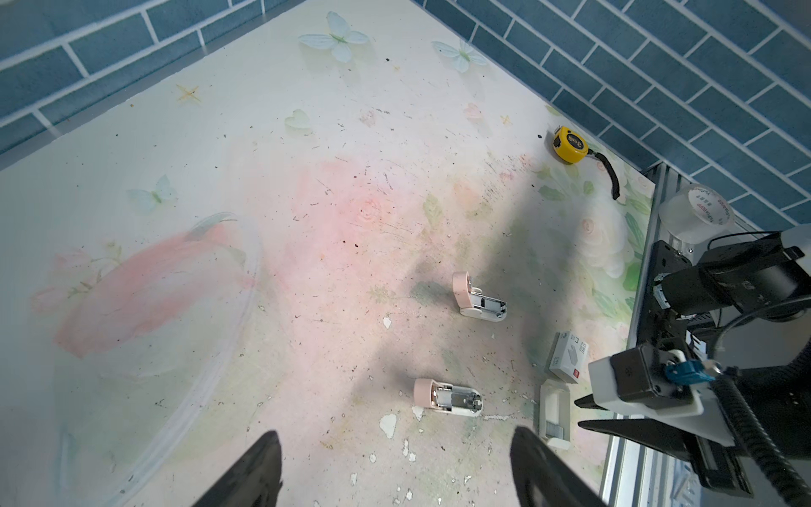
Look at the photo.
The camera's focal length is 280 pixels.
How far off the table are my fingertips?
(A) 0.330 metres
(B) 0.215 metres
B
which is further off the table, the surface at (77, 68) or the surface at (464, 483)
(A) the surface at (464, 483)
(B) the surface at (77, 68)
B
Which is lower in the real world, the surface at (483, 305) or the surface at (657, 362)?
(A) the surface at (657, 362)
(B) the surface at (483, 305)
B
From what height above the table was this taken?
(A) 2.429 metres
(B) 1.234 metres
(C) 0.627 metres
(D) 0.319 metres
D
